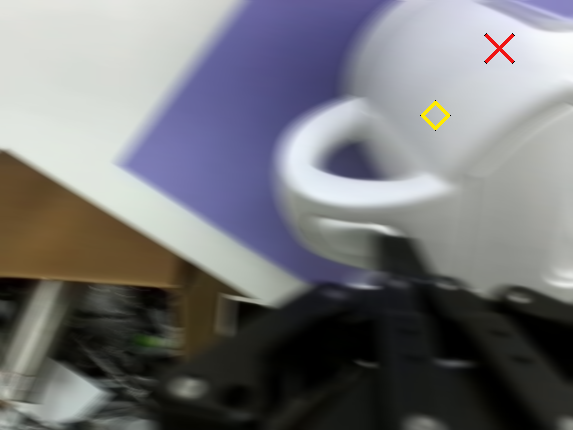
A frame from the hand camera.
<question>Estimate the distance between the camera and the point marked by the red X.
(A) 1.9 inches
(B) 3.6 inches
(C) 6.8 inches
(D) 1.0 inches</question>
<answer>C</answer>
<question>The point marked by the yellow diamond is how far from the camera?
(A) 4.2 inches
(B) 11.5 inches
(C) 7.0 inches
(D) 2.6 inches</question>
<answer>C</answer>
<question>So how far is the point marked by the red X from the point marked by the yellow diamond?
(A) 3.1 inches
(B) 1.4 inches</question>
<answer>B</answer>
